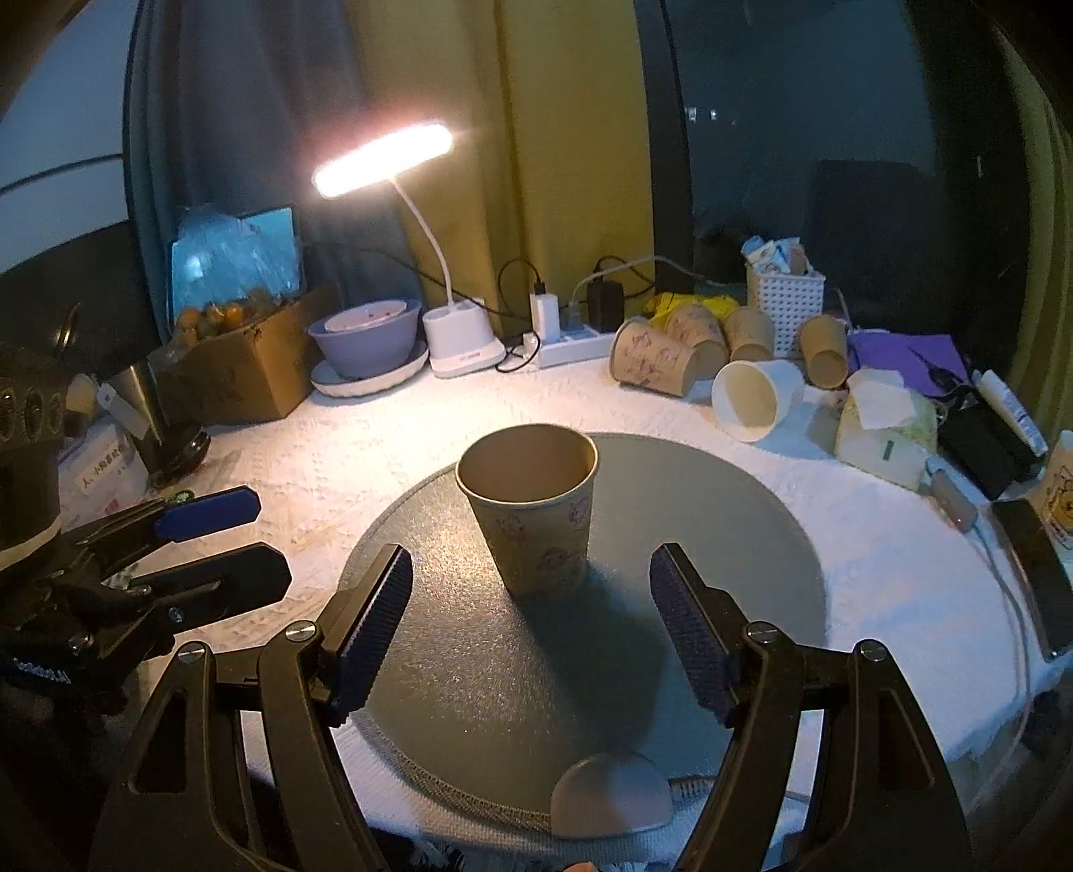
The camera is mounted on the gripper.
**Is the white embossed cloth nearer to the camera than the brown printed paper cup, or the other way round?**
the brown printed paper cup

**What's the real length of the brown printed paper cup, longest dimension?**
97 millimeters

